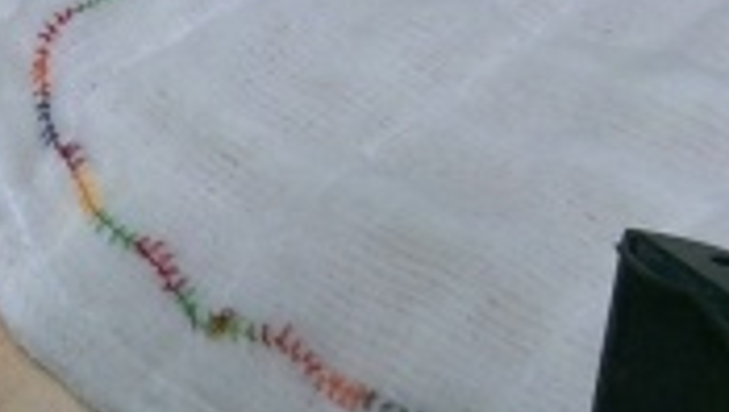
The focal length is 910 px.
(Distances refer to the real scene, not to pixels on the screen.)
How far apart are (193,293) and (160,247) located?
12mm

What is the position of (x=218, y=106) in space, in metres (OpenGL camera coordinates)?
(-0.030, 0.020, -0.182)

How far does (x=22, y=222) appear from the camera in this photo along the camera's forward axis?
0.168 metres

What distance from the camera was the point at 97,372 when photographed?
0.151 m

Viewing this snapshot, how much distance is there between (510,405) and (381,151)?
54 millimetres

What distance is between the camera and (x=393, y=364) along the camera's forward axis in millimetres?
152

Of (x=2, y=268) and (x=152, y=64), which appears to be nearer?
(x=2, y=268)

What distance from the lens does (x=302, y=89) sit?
7.22 inches

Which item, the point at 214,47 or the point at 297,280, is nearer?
the point at 297,280

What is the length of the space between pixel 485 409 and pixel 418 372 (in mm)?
12

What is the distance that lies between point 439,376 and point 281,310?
0.097 ft

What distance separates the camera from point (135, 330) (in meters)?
0.155

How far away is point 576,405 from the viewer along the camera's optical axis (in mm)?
148

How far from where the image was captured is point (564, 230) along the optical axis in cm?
16.5

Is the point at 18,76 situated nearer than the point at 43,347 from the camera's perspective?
No

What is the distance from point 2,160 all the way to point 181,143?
0.121ft

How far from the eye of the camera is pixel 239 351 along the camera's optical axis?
0.503 ft

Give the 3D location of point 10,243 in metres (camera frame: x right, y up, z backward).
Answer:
(-0.067, -0.007, -0.165)

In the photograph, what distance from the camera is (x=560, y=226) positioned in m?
0.165

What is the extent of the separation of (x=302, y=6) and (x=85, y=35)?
0.153ft

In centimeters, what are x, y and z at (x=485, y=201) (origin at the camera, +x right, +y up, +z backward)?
(2.1, 0.0, -16.9)
